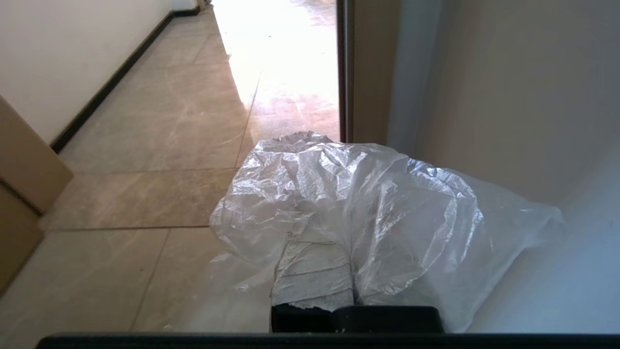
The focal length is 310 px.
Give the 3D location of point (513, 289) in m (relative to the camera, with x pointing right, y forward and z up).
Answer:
(0.223, 0.343, -0.124)

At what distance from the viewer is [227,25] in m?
2.08

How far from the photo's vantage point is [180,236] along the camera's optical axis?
0.93 m

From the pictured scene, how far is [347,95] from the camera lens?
2.040 ft

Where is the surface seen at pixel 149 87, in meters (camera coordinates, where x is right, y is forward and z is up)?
(-0.817, 1.590, 0.454)

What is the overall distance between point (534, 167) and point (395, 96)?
358 mm

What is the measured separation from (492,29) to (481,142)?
131 millimetres

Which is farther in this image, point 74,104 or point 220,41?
point 220,41

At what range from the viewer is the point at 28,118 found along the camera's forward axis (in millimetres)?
1163

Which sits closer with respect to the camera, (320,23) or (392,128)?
(392,128)

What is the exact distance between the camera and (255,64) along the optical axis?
5.441ft

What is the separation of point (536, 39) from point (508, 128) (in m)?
0.09

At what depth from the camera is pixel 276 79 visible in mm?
1532

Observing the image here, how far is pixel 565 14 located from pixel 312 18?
2021 mm

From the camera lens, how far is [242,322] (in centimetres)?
74.5

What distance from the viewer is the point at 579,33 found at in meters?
0.23

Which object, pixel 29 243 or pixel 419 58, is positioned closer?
pixel 419 58

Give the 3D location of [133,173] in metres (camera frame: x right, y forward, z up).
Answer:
(-0.644, 1.144, 0.012)

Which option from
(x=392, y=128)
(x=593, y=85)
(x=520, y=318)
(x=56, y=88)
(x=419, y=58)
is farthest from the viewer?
(x=56, y=88)

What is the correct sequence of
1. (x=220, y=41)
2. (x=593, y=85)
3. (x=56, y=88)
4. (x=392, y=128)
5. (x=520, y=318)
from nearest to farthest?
(x=593, y=85) → (x=520, y=318) → (x=392, y=128) → (x=56, y=88) → (x=220, y=41)

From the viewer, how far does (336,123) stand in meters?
1.25

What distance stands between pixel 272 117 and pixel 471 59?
987 millimetres

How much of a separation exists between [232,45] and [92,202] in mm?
1200
